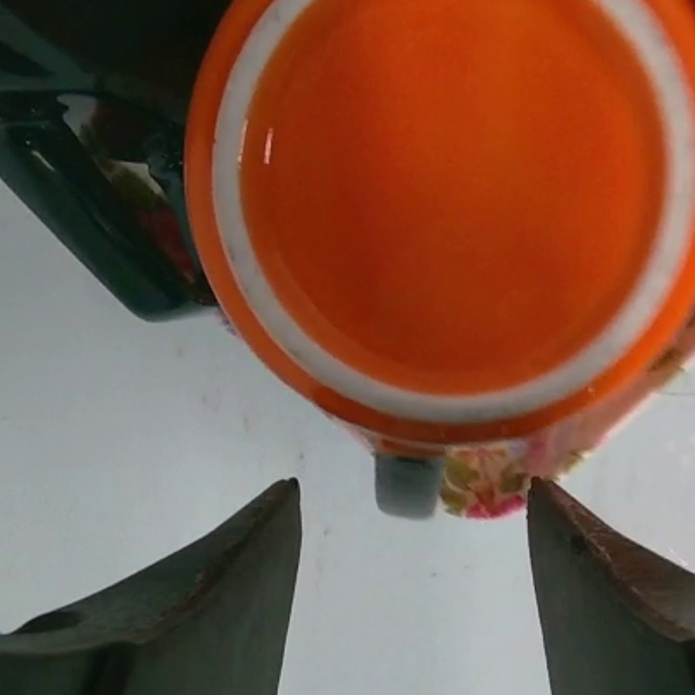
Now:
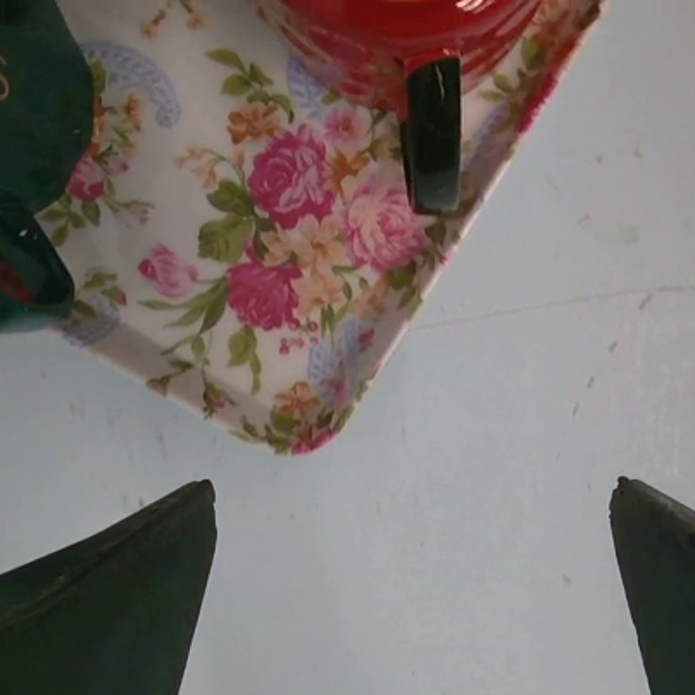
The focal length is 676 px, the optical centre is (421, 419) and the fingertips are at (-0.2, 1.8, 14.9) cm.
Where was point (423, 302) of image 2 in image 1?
[684, 371]
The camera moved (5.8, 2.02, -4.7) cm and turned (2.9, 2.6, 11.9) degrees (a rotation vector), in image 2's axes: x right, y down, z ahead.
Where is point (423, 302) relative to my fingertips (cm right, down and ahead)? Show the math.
Match in image 1: (684, 371)
Lens distortion: small
Without the rotation = (684, 371) rotated by (-2.9, -2.6, -11.9) degrees = (637, 357)
Disparity in x = 637 - 423 = 214 px
Pixels from centre = 637 - 421 = 216 px
Depth = (focal length * move right - pixels from centre * move ahead) / disparity = (676 * 5.8 - 216 * (-4.7)) / 214 = (3920.8 - (-1015.2)) / 214 = 4936 / 214 = 23.1 cm
Right of the camera = (x - centre x) * depth / focal length = (423 - 421) * 23.1 / 676 = 0.1 cm
Down from the camera = (y - centre y) * depth / focal length = (302 - 419) * 23.1 / 676 = -4.0 cm
From the fingertips = (right, down, depth) - fingertips = (0.1, -4.0, 23.1) - (-0.2, 1.8, 14.9) = (0.3, -5.8, 8.2) cm
Between the fingers? no
